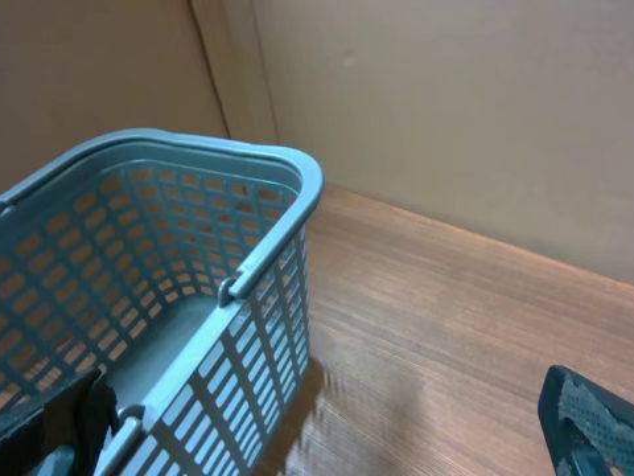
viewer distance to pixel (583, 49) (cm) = 47
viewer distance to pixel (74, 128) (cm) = 55
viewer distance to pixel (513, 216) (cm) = 65
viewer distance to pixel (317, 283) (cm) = 66
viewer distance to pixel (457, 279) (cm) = 63
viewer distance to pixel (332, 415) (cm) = 50
